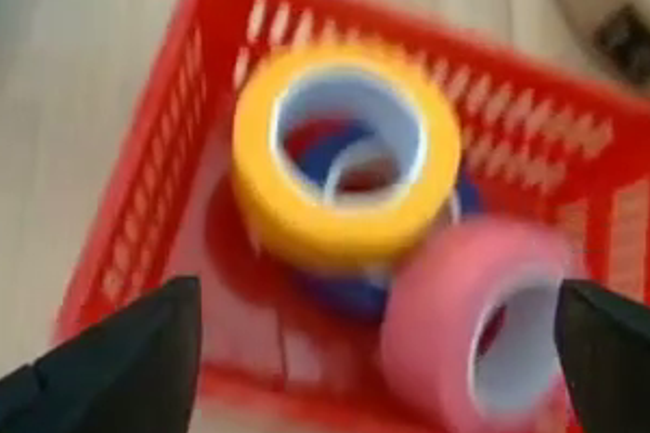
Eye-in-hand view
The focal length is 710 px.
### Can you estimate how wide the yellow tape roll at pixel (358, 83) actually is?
2.3 in

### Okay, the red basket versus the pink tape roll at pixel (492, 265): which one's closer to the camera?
the pink tape roll

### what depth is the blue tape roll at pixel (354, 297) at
7.9 in

